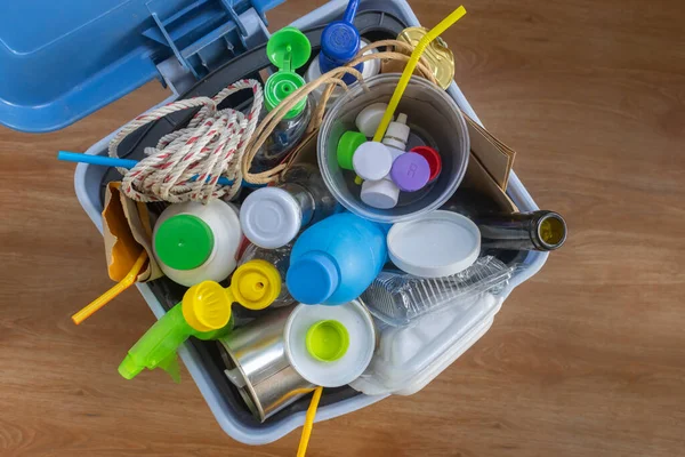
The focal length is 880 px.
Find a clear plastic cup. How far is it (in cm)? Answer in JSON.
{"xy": [422, 126], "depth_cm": 75.7}
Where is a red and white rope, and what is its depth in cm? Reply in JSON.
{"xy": [193, 150], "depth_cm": 66.3}
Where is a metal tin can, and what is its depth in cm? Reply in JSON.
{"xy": [263, 366], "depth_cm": 73.9}
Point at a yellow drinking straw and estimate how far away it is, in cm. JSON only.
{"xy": [412, 66], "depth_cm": 66.1}
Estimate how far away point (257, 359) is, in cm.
73.8
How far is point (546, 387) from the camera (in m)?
0.982
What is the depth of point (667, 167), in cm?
98.1
